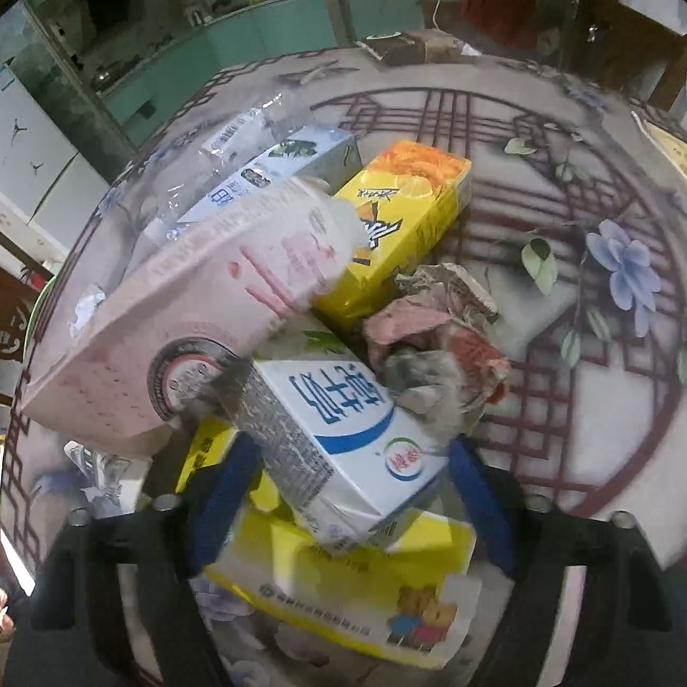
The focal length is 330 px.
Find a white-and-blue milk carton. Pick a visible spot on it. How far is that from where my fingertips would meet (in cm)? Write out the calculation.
Where the fingertips would meet: at (354, 445), depth ≈ 12.9 cm
White-and-blue milk carton: at (346, 423), depth ≈ 10.6 cm
Ahead = object depth − fingertip depth = 10.6 − 12.9 = -2.3 cm
Right of the fingertips ≈ -0.3 cm
Down from the fingertips ≈ -1.4 cm
Straight-line distance = √(ahead² + right² + down²) = √((-2.3)² + (-0.3)² + (-1.4)²) = 2.7 cm
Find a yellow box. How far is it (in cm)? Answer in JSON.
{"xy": [351, 587], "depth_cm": 9.6}
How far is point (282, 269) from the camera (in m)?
0.106
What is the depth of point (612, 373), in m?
0.147
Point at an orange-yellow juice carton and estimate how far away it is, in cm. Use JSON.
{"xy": [399, 217], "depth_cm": 16.0}
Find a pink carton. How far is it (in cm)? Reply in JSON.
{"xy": [193, 328], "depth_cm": 10.2}
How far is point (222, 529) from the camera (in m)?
0.080
